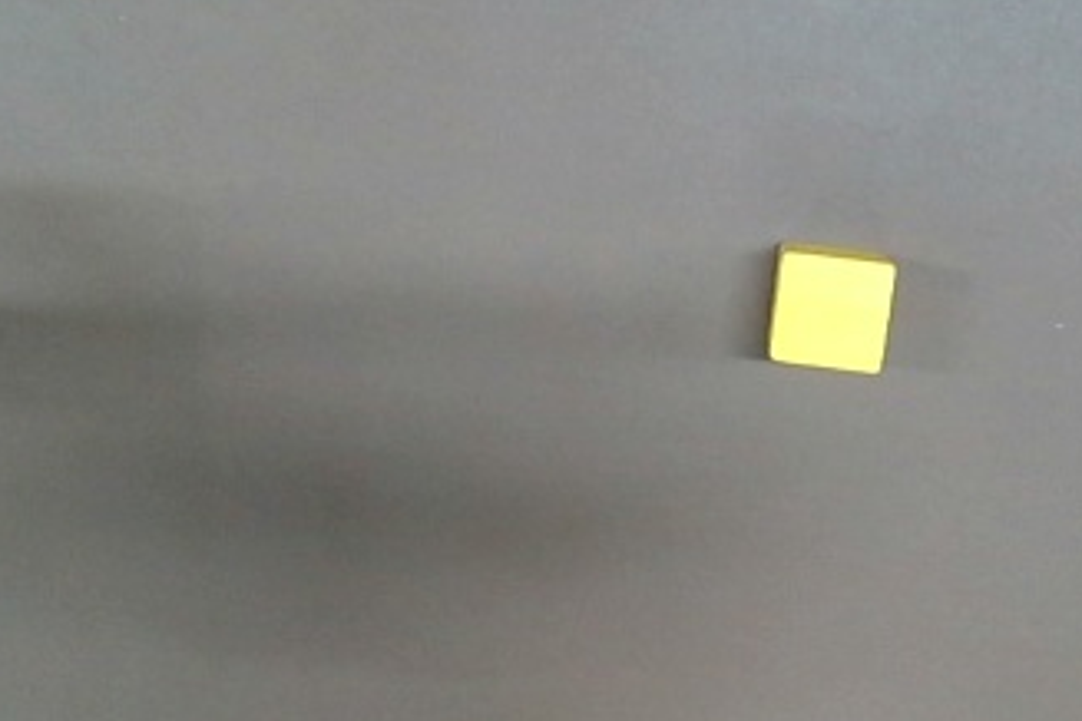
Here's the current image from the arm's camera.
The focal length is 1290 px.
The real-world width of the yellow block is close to 5 centimetres.
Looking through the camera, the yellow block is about 56 centimetres away.
